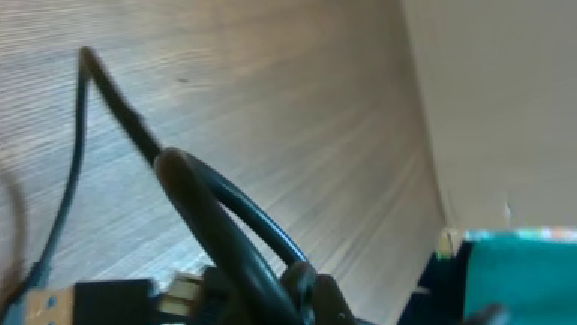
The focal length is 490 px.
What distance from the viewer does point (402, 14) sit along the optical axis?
0.786 m

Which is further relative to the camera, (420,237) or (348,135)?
(420,237)

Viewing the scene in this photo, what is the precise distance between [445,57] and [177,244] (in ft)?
1.969

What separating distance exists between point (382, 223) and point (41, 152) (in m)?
0.486

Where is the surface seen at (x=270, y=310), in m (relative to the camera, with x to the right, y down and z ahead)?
(-0.003, 0.023, 0.076)

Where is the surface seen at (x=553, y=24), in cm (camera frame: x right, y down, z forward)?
(39.4, -20.5, 70.3)

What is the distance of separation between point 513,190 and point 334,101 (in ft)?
1.416

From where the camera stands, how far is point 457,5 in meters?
0.756

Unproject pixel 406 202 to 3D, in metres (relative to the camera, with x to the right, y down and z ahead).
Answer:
(0.182, 0.061, 0.754)

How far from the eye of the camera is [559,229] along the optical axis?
0.822 meters

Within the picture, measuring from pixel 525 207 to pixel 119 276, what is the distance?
725 millimetres

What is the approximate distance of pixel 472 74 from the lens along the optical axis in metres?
0.787

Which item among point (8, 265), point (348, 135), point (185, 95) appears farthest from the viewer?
point (348, 135)

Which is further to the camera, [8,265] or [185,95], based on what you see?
[185,95]

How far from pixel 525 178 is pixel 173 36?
2.195 ft

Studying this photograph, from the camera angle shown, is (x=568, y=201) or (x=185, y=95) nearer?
(x=185, y=95)

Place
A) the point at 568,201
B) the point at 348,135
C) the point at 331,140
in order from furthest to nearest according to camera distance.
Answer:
1. the point at 568,201
2. the point at 348,135
3. the point at 331,140

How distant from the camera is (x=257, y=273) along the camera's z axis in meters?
0.079

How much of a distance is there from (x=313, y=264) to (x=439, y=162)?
444 millimetres

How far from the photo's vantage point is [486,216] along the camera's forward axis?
873 millimetres

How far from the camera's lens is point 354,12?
2.087ft

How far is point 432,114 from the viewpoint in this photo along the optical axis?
0.849m

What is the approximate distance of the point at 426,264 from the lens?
80.7cm
